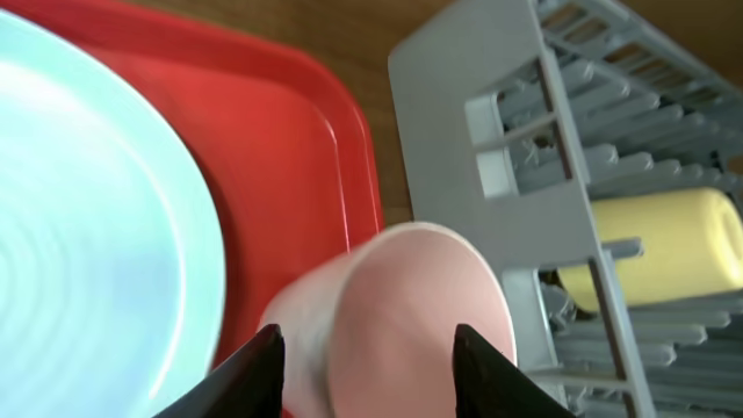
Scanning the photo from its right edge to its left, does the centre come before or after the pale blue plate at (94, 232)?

Before

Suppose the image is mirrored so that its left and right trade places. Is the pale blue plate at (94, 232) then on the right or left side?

Right

